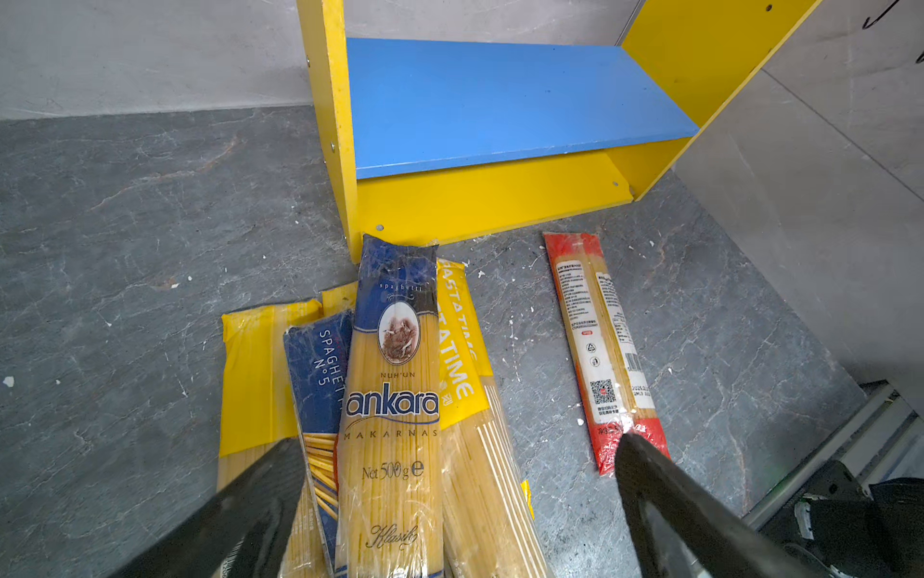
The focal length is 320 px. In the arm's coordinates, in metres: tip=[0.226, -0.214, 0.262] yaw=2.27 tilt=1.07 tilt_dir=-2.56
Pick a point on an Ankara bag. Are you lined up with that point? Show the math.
Ankara bag: at (394, 400)
Going straight down, the gripper lands at: (410, 488)
Offset right in the picture ≈ -0.016 m
Offset up in the picture ≈ 0.057 m
Picture right, in the arm's axes = (cos(yaw), sin(yaw)) = (cos(2.27), sin(2.27)) = (-0.644, 0.765)
Picture up, in the arm's axes = (-sin(yaw), cos(yaw)) = (-0.765, -0.644)
Move = offset right × picture right + offset up × picture up = -0.016 × (-0.644, 0.765) + 0.057 × (-0.765, -0.644) = (-0.033, -0.049) m
Target = tip + move = (0.226, -0.214) + (-0.033, -0.049) = (0.193, -0.263) m
Length of the move = √((-0.033)² + (-0.049)²) = 0.059 m
Lined up (within 0.02 m)? 0.059 ≥ 0.02, so no
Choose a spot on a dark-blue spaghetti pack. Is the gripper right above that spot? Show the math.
Dark-blue spaghetti pack: at (320, 360)
Going straight down, the gripper lands at: (410, 488)
Offset right in the picture ≈ -0.084 m
Offset up in the picture ≈ 0.090 m
Picture right, in the arm's axes = (cos(yaw), sin(yaw)) = (cos(2.27), sin(2.27)) = (-0.644, 0.765)
Picture up, in the arm's axes = (-sin(yaw), cos(yaw)) = (-0.765, -0.644)
Move = offset right × picture right + offset up × picture up = -0.084 × (-0.644, 0.765) + 0.090 × (-0.765, -0.644) = (-0.015, -0.122) m
Target = tip + move = (0.226, -0.214) + (-0.015, -0.122) = (0.211, -0.336) m
Length of the move = √((-0.015)² + (-0.122)²) = 0.123 m
Lined up (within 0.02 m)? 0.123 ≥ 0.02, so no
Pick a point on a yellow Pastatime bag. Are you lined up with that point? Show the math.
Yellow Pastatime bag: at (464, 360)
Going straight down, the gripper lands at: (410, 488)
Offset right in the picture ≈ 0.047 m
Offset up in the picture ≈ 0.099 m
Picture right, in the arm's axes = (cos(yaw), sin(yaw)) = (cos(2.27), sin(2.27)) = (-0.644, 0.765)
Picture up, in the arm's axes = (-sin(yaw), cos(yaw)) = (-0.765, -0.644)
Move = offset right × picture right + offset up × picture up = 0.047 × (-0.644, 0.765) + 0.099 × (-0.765, -0.644) = (-0.106, -0.028) m
Target = tip + move = (0.226, -0.214) + (-0.106, -0.028) = (0.120, -0.242) m
Length of the move = √((-0.106)² + (-0.028)²) = 0.110 m
Lined up (within 0.02 m)? 0.110 ≥ 0.02, so no
